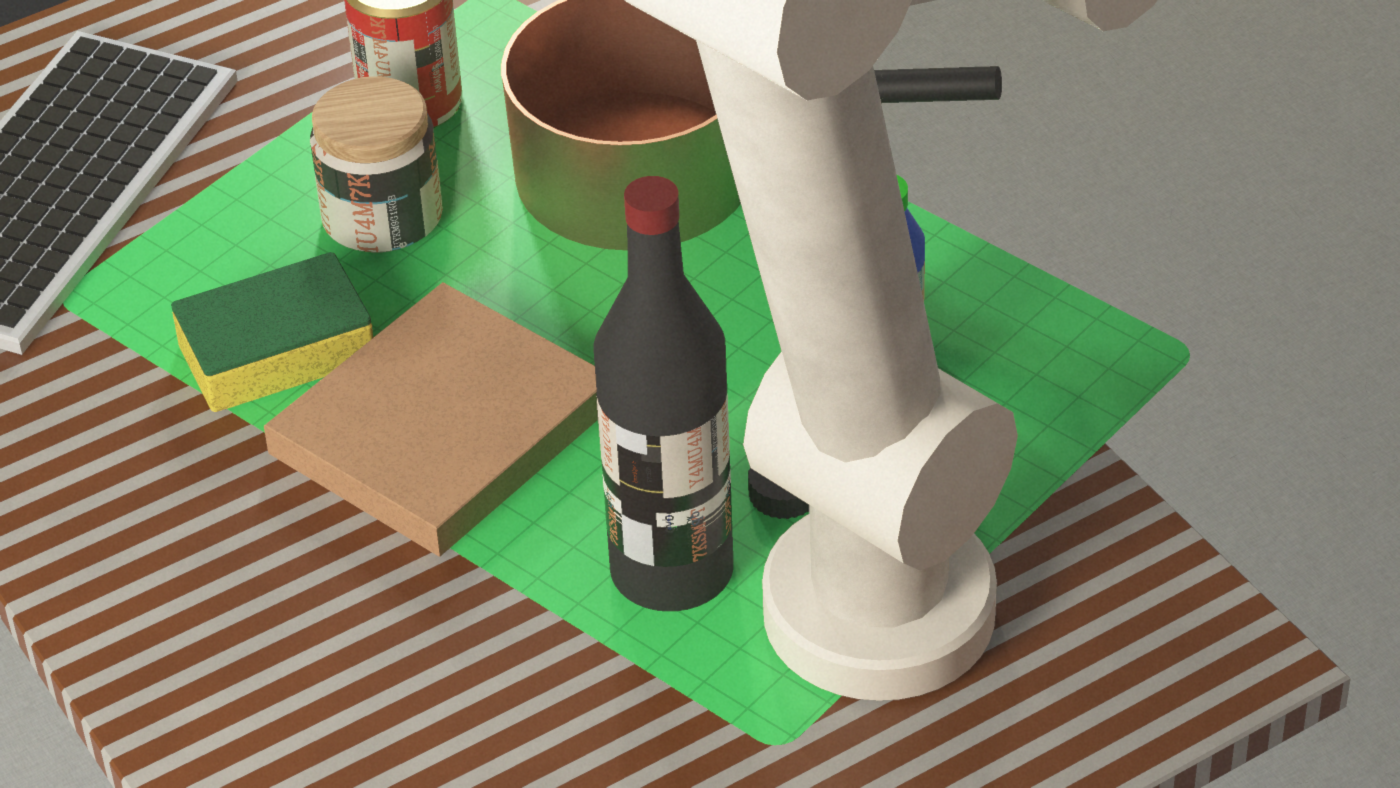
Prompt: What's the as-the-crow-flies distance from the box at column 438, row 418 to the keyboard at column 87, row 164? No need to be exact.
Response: 0.4 m

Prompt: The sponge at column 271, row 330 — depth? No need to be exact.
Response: 2.2 m, roughly.

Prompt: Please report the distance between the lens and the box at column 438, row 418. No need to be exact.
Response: I'd say 2.1 m.

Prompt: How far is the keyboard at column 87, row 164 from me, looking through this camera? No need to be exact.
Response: The camera is 2.3 m from the keyboard at column 87, row 164.

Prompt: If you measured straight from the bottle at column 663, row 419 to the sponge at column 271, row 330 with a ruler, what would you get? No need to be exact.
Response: approx 0.4 m

